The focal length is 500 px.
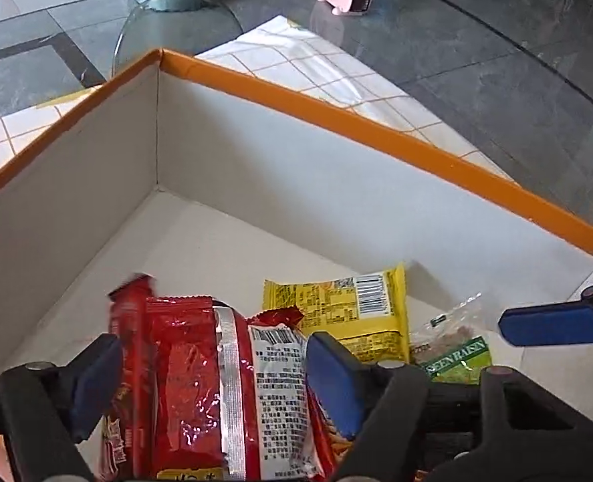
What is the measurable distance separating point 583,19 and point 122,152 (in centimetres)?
333.3

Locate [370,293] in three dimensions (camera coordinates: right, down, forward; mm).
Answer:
(44, 31, 292)

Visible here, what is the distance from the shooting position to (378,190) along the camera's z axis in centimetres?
29.0

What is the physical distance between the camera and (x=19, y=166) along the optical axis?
0.191 metres

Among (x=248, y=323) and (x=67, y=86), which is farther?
(x=67, y=86)

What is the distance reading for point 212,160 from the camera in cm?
31.9

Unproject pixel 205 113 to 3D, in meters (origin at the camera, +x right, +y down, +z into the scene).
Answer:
(-0.054, -0.078, 0.294)

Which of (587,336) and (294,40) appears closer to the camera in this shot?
(587,336)

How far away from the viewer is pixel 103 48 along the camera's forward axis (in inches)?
49.06

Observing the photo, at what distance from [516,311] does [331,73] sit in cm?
38.0

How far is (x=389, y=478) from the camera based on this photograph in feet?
0.214

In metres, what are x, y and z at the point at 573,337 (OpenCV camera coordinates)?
(0.113, 0.039, 0.177)

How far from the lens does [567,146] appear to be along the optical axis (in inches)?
54.46

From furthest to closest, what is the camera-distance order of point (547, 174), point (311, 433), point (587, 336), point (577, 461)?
point (547, 174) → point (311, 433) → point (587, 336) → point (577, 461)

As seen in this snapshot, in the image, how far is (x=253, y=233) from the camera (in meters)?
0.344

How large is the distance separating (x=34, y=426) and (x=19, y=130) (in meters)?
0.370

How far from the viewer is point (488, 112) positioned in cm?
138.5

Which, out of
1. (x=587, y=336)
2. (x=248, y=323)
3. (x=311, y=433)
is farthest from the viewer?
(x=248, y=323)

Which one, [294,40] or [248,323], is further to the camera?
[294,40]

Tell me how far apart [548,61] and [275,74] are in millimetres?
1827

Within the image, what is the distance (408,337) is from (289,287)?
81 mm

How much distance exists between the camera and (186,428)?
0.206 metres

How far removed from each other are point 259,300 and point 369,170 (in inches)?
4.10
